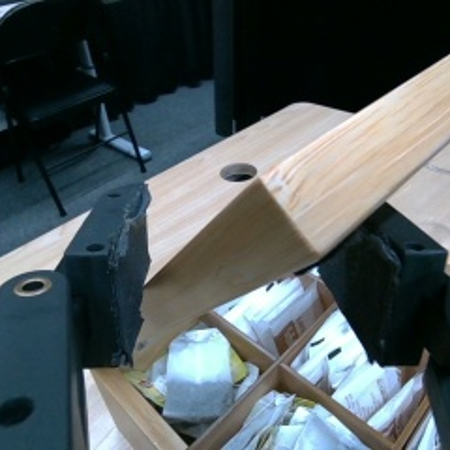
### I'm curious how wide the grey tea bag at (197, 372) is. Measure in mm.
Around 37 mm, I'd say.

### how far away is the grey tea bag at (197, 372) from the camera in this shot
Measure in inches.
It's roughly 9.5 in from the lens.

